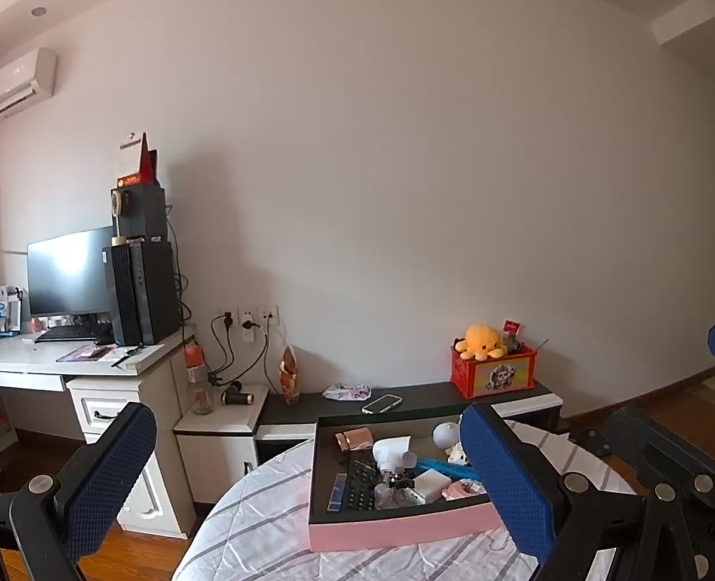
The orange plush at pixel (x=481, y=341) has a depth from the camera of 1.38 meters.
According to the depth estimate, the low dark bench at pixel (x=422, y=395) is 1.45 meters from the camera.
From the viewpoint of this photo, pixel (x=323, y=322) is 1.50 meters away.
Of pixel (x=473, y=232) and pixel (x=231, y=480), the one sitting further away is pixel (x=473, y=232).
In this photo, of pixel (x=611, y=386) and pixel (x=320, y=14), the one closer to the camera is pixel (x=320, y=14).
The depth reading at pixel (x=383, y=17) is 1.38 meters.
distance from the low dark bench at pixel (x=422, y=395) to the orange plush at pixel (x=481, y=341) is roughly 0.32 meters
